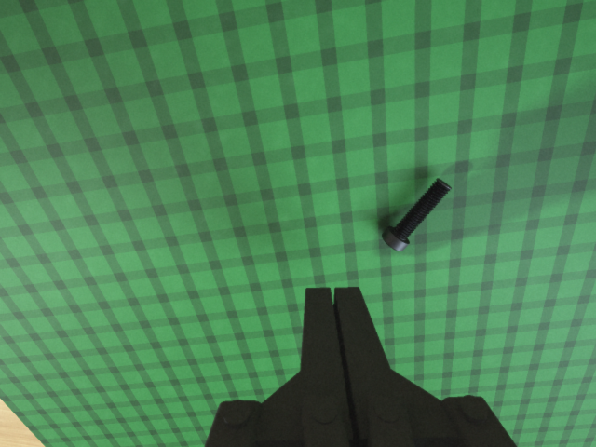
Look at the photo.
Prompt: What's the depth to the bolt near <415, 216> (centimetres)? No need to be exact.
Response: About 9 centimetres.

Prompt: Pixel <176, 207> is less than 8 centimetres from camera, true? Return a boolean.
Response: False

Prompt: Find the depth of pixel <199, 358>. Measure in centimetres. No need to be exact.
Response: About 13 centimetres.

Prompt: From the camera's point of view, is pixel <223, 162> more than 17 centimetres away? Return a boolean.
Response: False

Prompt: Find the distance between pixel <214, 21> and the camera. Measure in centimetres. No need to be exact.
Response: About 8 centimetres.

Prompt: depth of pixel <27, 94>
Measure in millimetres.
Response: About 86 millimetres.

